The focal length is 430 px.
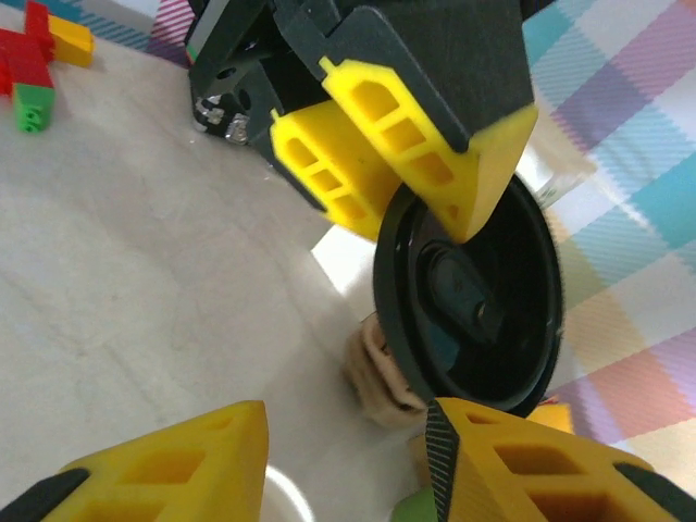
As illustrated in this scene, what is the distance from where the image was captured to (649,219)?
53.9 centimetres

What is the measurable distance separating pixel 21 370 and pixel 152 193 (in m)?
0.212

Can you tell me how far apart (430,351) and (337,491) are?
0.310 metres

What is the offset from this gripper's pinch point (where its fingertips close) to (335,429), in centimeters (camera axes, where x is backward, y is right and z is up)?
(-31.2, -0.9, -12.3)

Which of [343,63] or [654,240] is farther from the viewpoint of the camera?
[654,240]

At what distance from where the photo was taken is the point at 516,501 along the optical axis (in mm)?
54

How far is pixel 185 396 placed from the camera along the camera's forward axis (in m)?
0.343

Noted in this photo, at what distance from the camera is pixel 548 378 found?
14.6 cm

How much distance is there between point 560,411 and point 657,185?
0.309m

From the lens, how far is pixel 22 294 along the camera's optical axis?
1.042 ft

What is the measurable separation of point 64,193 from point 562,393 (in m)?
0.657

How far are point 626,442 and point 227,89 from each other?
63.9 centimetres

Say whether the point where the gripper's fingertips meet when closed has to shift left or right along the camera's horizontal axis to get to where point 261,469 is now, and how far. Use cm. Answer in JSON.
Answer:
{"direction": "left", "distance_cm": 1.8}

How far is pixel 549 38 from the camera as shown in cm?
65.2

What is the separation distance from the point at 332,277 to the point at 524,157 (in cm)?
25.5

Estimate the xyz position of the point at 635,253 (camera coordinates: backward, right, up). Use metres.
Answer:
(-0.548, 0.379, 0.011)

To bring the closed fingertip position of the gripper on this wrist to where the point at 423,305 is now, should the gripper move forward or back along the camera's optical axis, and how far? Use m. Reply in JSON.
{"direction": "forward", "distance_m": 0.038}

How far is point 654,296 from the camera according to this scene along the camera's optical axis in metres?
0.530

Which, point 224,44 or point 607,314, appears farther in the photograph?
point 607,314

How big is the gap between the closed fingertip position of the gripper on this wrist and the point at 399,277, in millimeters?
42

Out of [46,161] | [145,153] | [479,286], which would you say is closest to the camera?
[479,286]

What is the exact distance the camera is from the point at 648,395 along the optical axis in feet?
1.735

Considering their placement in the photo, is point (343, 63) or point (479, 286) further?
point (479, 286)

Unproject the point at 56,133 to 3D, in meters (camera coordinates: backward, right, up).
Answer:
(-0.416, -0.282, 0.127)

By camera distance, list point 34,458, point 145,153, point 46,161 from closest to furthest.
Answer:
1. point 34,458
2. point 46,161
3. point 145,153

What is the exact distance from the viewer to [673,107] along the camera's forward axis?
0.526 meters

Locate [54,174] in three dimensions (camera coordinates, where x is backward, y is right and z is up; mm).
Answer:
(-390, -265, 81)
